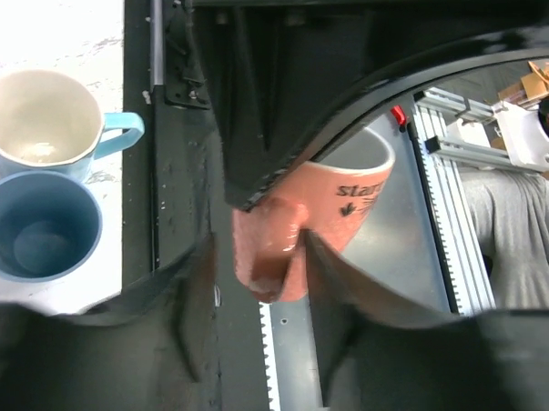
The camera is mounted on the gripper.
Query: If a printed copy of the photo were rotated by 180 degrees once, where would the blue cup seen at (35, 238) be, right or left?
Result: Right.
Query: In the camera image, which side of the light-blue mug seen at (39, 125), left or right, is the one farther from the gripper?
Result: Left.
Query: In a left-to-right scan of the image, is the light-blue mug seen at (39, 125) met before or after the midpoint?
Result: Before.
